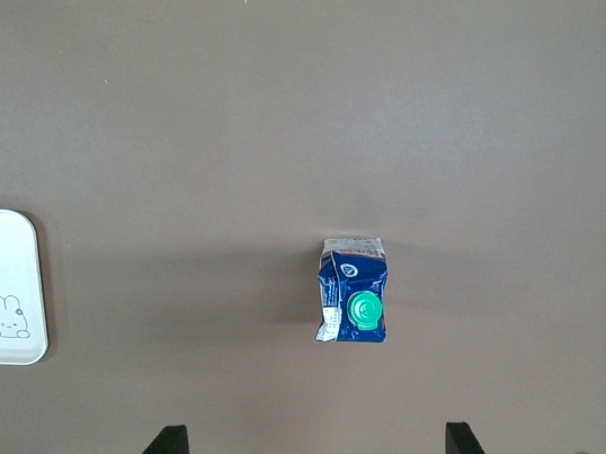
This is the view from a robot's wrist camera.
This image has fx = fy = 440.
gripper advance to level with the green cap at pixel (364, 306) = 9 in
